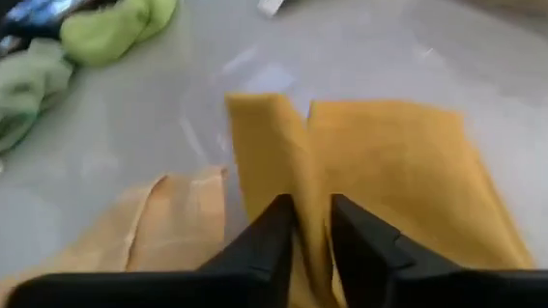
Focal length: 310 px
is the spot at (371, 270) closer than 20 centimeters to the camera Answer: Yes.
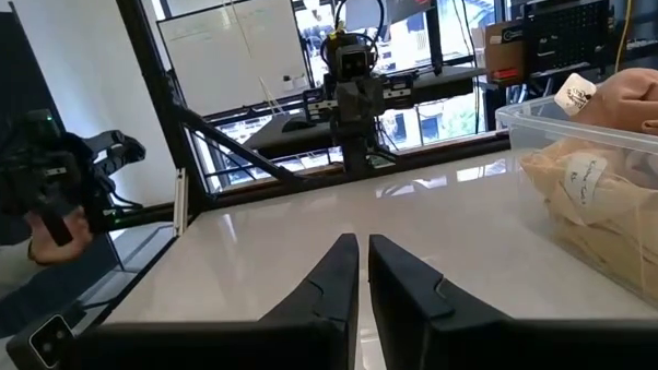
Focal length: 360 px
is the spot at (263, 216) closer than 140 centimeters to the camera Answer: Yes.
